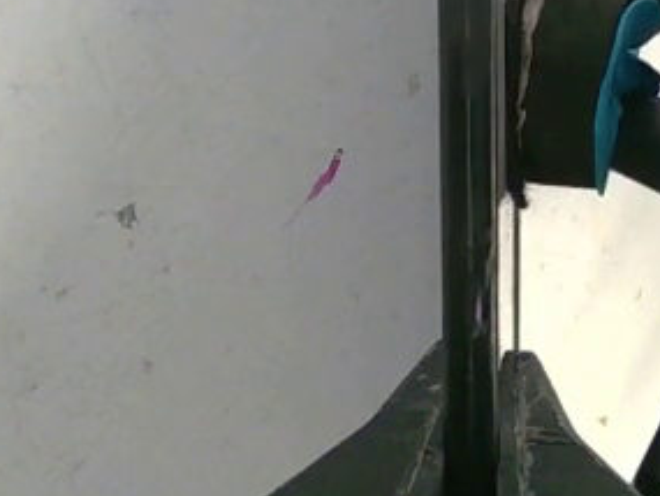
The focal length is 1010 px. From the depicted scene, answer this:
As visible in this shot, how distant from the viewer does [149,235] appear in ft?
0.712

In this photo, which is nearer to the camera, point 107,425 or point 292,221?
point 107,425

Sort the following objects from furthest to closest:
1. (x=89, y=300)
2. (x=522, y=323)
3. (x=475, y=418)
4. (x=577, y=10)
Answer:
1. (x=522, y=323)
2. (x=89, y=300)
3. (x=577, y=10)
4. (x=475, y=418)

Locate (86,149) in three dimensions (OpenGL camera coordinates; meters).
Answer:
(-0.046, 0.019, -0.206)

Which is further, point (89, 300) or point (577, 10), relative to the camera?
point (89, 300)

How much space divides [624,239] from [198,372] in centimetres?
19.5

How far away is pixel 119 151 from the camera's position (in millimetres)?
211

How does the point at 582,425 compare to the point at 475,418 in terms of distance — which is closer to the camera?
the point at 475,418

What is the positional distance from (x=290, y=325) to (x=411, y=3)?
9.3cm

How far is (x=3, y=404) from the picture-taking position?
197 millimetres

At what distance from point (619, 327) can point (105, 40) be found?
0.744ft

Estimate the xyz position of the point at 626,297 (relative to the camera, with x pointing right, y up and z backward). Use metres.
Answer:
(0.111, -0.019, -0.365)

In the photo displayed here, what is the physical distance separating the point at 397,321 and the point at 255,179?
0.204ft

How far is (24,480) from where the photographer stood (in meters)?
0.201

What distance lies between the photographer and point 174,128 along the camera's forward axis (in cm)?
22.0

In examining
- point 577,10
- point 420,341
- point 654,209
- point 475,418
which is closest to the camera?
point 475,418

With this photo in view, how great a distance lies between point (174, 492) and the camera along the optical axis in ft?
0.738

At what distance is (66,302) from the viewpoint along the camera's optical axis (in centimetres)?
20.5

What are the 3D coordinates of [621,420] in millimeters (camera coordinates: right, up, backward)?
(111, -66, -368)

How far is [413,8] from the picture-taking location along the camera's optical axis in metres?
0.272

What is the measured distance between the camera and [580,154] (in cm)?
16.5

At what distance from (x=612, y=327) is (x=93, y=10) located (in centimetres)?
22.6

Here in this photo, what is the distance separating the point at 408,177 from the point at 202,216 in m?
0.069
